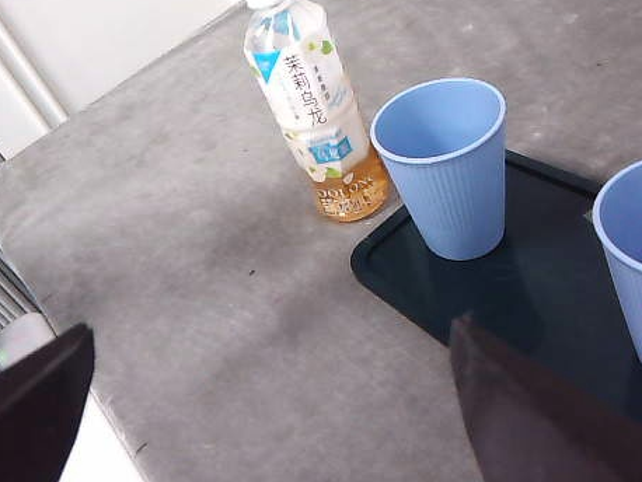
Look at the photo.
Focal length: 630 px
The tray seen at (538,290) is the target. Which way does the bottle seen at (290,48) have to move in the image to reach it, right or left?
Right.
In this photo, would you say the bottle seen at (290,48) is down or up from the blue cup seen at (436,135)?
Up.
Compared with the tray seen at (538,290), is the blue cup seen at (436,135) further right or left in the photo?
Left.
